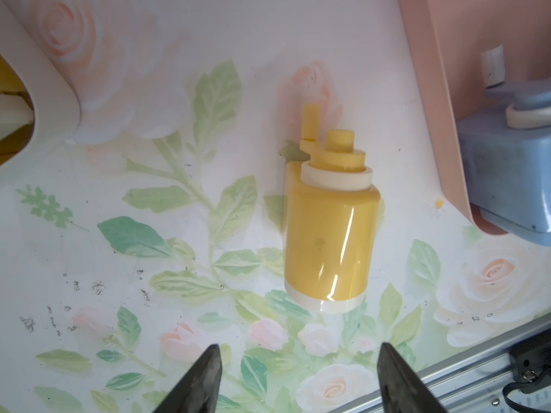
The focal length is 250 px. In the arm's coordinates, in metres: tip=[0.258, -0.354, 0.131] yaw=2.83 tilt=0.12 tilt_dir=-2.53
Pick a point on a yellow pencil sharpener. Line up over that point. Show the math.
Yellow pencil sharpener: at (334, 195)
Going straight down, the gripper lands at: (297, 284)
Offset right in the picture ≈ 0.018 m
Offset up in the picture ≈ 0.047 m
Picture right, in the arm's axes = (cos(yaw), sin(yaw)) = (cos(2.83), sin(2.83)) = (-0.952, 0.307)
Picture up, in the arm's axes = (-sin(yaw), cos(yaw)) = (-0.307, -0.952)
Move = offset right * picture right + offset up * picture up = 0.018 * (-0.952, 0.307) + 0.047 * (-0.307, -0.952) = (-0.032, -0.039) m
New position = tip + move = (0.258, -0.354) + (-0.032, -0.039) = (0.226, -0.393) m
Distance to move = sqrt((-0.032)^2 + (-0.039)^2) = 0.050 m
Already lined up (within 0.02 m)? 0.050 >= 0.02, so no
